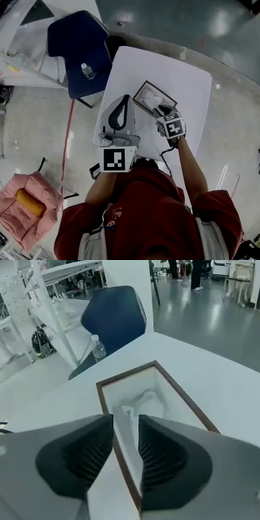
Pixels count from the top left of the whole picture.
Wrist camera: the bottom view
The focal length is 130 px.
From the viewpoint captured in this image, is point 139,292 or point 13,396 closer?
point 139,292

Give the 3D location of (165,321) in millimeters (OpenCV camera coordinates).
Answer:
(492, -896, 1489)

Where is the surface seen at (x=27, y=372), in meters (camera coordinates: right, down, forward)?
(-1.442, -0.161, 1.492)

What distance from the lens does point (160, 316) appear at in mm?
1594

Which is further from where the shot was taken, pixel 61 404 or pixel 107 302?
pixel 107 302

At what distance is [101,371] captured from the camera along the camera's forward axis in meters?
0.374

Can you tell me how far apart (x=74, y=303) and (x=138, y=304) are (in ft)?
3.631

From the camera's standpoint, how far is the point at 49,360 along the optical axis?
158.0cm

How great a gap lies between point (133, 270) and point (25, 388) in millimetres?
1718

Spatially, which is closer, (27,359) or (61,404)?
(61,404)

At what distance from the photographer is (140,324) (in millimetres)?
618

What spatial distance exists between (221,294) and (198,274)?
677mm

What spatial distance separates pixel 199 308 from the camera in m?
1.546

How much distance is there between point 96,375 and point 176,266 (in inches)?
208.85

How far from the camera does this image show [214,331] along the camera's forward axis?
46.86 inches

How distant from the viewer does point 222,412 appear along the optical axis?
0.805 ft

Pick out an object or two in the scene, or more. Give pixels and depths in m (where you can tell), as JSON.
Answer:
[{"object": "dark-rimmed box", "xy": [125, 375]}, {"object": "white table", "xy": [235, 388], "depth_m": 0.266}]

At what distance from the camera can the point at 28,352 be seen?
1.821 metres
